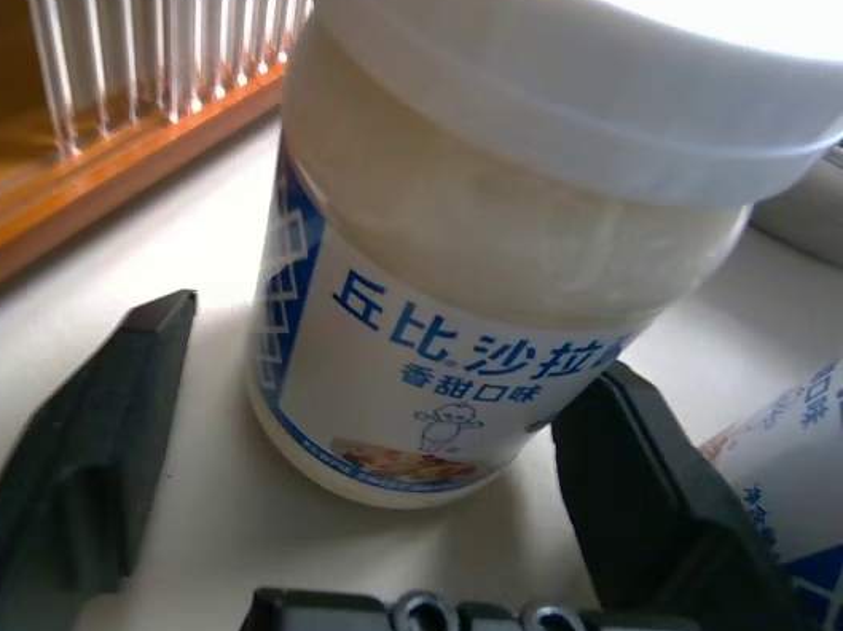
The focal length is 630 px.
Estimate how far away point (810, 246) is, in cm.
17.3
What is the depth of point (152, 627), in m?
0.087
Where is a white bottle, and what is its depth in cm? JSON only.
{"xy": [490, 227], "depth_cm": 5.7}
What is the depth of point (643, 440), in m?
0.079
